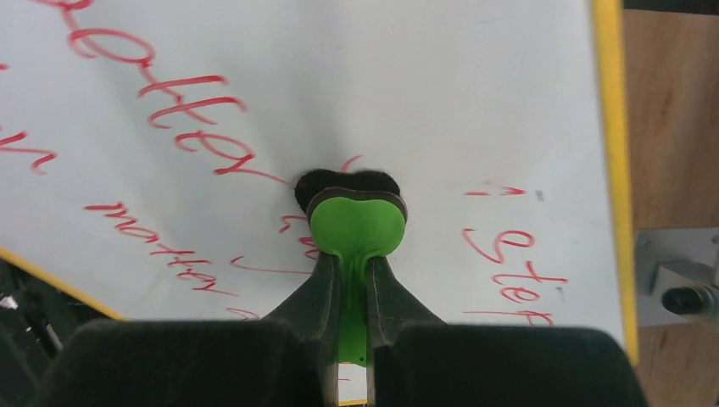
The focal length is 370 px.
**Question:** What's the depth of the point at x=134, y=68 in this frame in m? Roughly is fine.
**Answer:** 0.11 meters.

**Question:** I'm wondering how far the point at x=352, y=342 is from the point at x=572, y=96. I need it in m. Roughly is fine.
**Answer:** 0.10 meters.

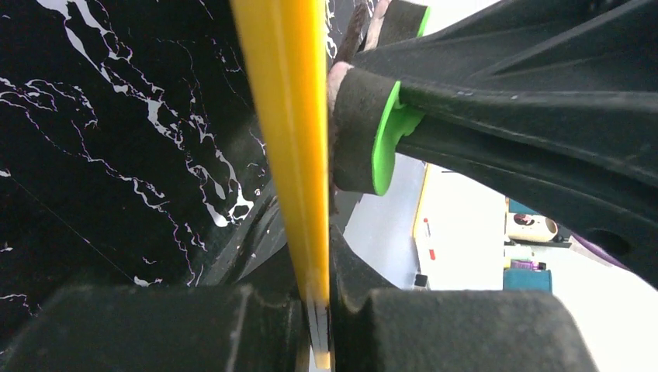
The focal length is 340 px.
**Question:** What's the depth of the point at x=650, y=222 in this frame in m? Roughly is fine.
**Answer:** 0.07 meters.

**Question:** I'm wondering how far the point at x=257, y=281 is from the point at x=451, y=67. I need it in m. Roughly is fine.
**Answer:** 0.08 meters.

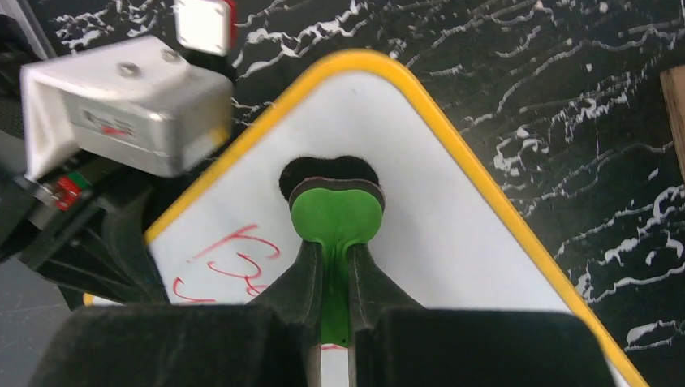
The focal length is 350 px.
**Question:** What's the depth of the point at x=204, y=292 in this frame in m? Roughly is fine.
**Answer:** 0.20 meters.

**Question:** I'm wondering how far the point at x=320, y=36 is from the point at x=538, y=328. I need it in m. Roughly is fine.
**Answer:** 0.34 meters.

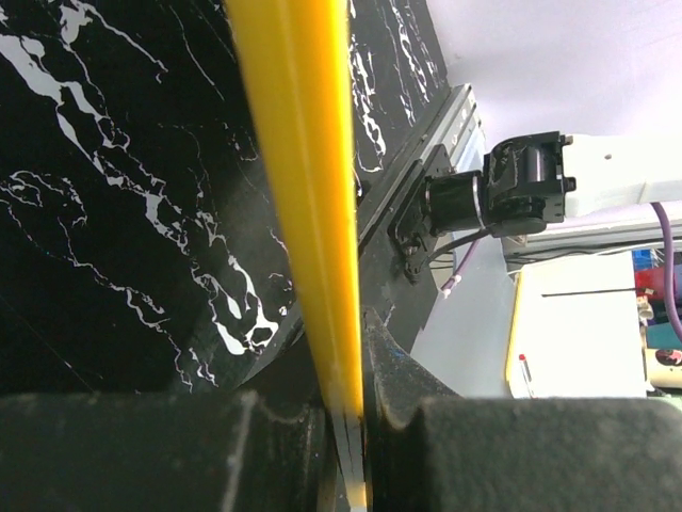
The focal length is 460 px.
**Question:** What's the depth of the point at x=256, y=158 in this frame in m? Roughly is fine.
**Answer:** 0.29 meters.

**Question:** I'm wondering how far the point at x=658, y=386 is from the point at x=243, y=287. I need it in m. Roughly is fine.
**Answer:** 3.14 meters.

